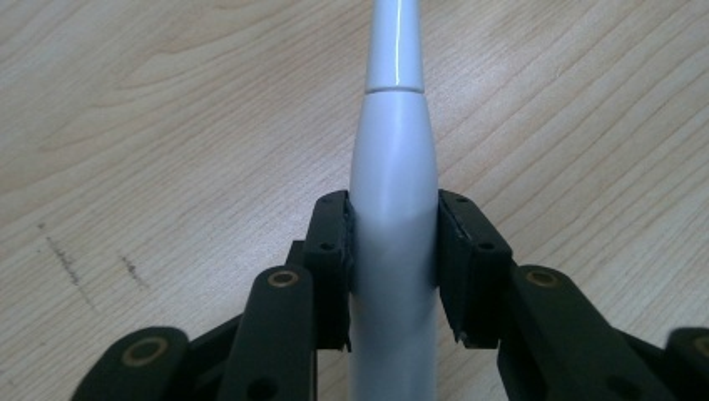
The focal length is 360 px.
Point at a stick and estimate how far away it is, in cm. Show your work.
Pixel: (393, 151)
Endpoints: (350, 200), (437, 200)
Size in pixels = 437 - 350 = 87 px
True size ≈ 2.2 cm
Depth = focal length × true size / size in pixels = 360 × 2.2 / 87 = 9.1 cm
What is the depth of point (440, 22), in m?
0.146
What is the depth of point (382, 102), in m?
0.088
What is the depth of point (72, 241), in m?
0.145
